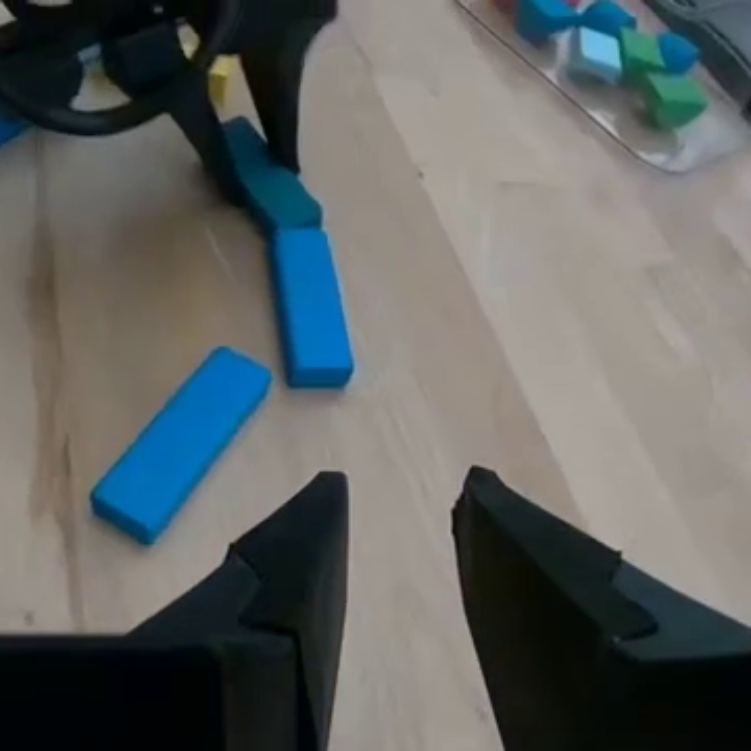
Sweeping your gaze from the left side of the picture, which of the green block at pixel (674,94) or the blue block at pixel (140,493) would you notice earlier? the blue block
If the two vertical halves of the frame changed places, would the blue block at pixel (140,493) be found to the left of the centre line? no
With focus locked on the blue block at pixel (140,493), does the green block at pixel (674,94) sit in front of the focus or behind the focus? behind the focus
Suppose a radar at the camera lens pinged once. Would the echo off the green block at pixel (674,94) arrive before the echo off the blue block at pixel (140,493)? no
